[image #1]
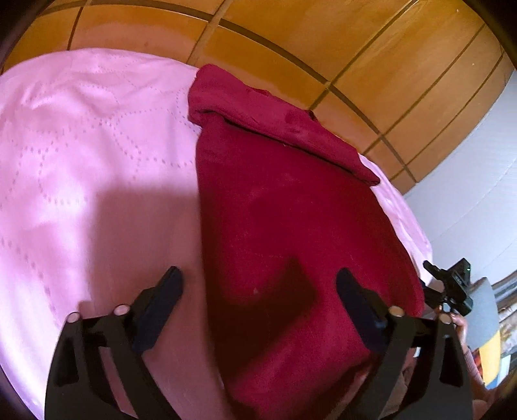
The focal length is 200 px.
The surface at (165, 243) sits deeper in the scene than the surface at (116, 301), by 1.4 inches.
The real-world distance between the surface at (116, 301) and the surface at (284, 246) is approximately 5.2 inches.
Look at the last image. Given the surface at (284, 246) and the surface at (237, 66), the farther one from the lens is the surface at (237, 66).
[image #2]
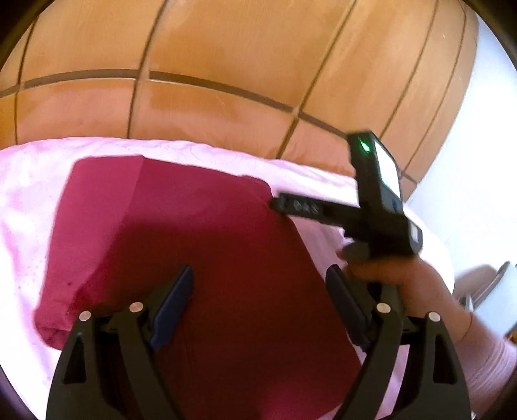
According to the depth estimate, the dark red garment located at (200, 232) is 6.8 inches from the camera.
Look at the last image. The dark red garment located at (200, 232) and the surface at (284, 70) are 15.6 inches apart.
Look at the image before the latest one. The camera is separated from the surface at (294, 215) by 7.9 inches.
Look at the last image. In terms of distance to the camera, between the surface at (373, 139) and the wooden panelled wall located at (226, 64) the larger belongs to the wooden panelled wall located at (226, 64).
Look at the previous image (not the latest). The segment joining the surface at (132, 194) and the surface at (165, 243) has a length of 1.7 inches.
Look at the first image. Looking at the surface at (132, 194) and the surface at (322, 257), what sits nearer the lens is the surface at (132, 194).
